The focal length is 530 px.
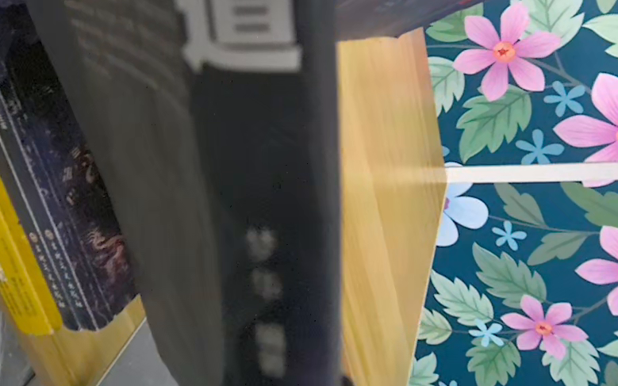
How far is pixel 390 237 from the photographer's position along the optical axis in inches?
9.72

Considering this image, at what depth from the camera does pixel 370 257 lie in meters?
0.219

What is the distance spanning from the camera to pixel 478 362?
0.596m

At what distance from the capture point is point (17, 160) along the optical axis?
0.683 feet

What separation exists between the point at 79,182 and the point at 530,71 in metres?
0.343

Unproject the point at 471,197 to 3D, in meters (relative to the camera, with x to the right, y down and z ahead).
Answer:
(0.146, 0.001, 0.498)

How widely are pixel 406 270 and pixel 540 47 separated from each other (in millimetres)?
235

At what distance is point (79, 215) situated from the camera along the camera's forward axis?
0.756 ft

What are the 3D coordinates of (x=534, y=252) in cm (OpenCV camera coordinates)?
(20.1, 4.6, 50.6)

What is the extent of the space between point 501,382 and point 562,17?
0.365 meters

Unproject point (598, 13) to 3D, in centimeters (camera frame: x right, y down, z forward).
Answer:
(20.8, -12.3, 38.3)

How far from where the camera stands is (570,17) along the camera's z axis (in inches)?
15.35

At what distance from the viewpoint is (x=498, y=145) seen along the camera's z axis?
46.1cm

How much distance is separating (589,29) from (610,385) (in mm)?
331

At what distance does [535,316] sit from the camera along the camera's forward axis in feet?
1.781

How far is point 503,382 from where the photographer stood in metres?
0.600
